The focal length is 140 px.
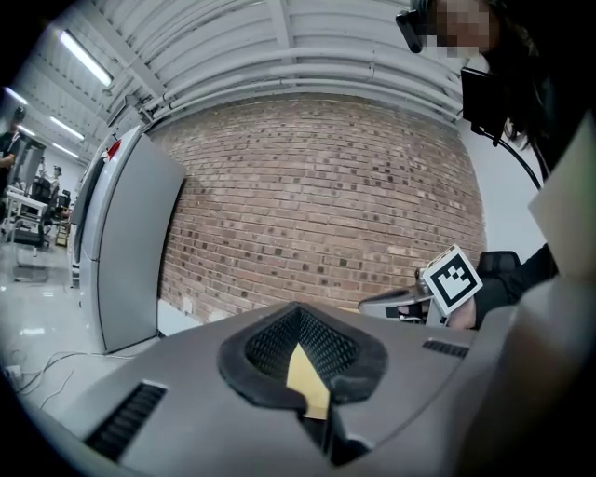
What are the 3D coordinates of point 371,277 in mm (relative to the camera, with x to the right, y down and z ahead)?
(427, 233, 735)

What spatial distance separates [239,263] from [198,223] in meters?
0.47

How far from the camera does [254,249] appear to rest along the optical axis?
2.763 ft

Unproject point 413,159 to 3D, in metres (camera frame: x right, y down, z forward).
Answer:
(0.891, -0.590, 0.815)

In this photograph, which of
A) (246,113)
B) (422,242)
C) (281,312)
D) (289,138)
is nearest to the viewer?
(281,312)

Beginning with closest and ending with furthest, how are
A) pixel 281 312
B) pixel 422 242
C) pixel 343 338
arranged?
pixel 343 338, pixel 281 312, pixel 422 242

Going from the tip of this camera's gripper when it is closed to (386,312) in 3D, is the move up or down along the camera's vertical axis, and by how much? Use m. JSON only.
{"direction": "down", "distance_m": 0.067}

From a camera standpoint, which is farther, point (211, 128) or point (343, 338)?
point (211, 128)

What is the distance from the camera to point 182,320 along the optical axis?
31.87 inches

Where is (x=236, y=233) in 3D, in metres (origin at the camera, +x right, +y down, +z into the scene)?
(-0.394, -0.021, 0.875)

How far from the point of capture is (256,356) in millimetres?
62

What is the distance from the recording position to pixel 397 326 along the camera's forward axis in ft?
0.22

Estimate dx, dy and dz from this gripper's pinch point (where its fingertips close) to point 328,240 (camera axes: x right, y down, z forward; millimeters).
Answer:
(175, -29, 688)

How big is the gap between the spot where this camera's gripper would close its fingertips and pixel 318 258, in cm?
69.3

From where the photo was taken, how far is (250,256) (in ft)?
2.75

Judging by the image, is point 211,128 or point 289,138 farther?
point 211,128

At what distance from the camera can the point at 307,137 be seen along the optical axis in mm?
939

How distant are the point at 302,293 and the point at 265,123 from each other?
1.37m

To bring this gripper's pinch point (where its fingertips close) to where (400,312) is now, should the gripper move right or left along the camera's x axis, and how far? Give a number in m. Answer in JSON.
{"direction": "right", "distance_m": 0.154}

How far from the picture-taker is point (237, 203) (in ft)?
2.99

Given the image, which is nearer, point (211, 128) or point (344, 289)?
point (344, 289)

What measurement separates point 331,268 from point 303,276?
164 mm

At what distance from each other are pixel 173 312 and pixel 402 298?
4.628 feet

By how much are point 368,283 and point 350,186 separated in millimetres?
600

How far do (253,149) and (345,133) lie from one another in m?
0.72

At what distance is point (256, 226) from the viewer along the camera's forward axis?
86.4 centimetres

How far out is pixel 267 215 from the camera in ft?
2.85
